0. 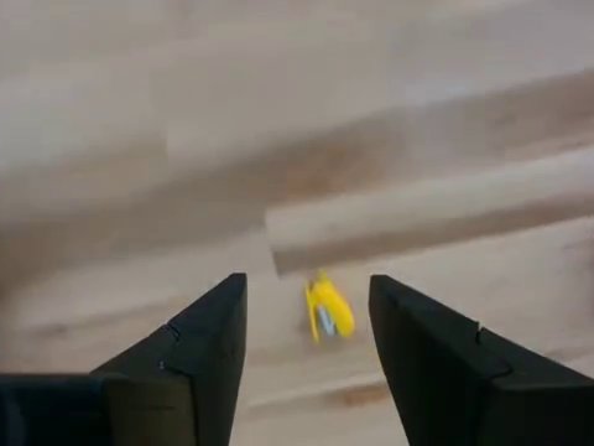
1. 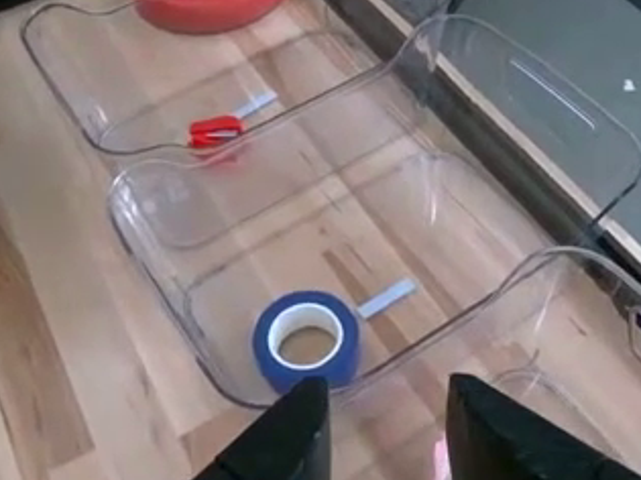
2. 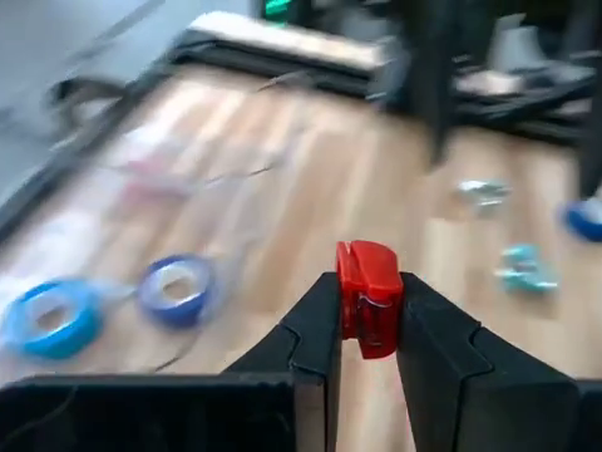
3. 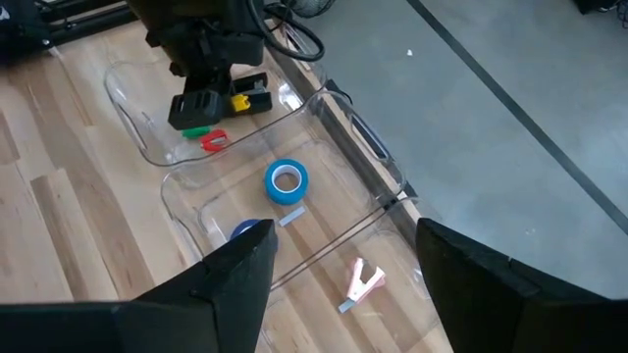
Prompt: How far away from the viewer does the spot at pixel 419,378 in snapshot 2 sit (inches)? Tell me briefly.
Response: Depth: 3.0 in.

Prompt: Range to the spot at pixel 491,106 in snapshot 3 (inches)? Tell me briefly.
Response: 66.9 in, roughly.

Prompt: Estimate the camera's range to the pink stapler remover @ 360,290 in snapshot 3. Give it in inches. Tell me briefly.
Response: Close to 16.5 in.

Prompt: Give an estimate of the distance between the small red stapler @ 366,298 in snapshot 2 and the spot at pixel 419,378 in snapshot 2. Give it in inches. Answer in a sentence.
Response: My estimate is 0.9 in.

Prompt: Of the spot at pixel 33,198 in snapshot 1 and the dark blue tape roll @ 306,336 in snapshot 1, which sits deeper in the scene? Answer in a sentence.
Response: The farther one is the spot at pixel 33,198 in snapshot 1.

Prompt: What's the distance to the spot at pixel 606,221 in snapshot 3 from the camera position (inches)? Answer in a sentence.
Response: I'd estimate 59.5 in.

